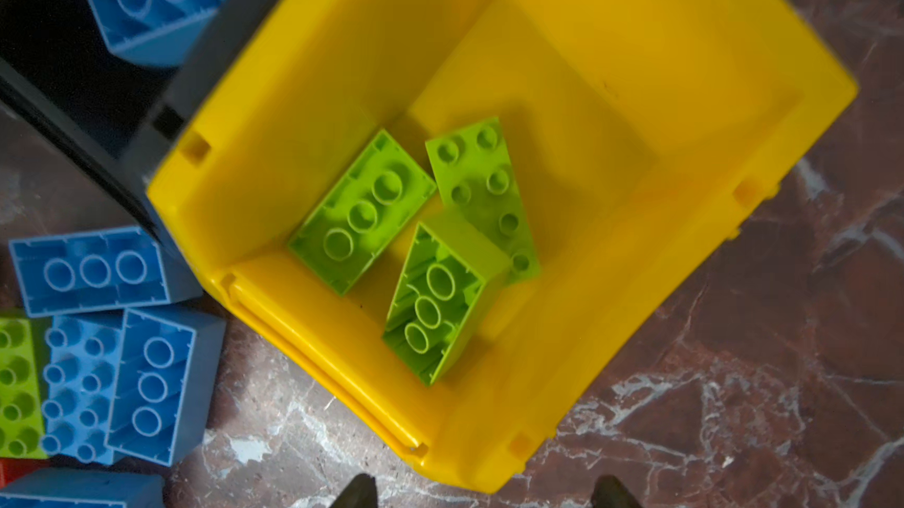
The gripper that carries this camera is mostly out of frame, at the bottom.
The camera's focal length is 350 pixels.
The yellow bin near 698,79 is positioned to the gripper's right.
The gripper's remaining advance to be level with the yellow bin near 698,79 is 6cm.
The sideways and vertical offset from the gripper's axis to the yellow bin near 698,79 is 7cm right and 9cm up.
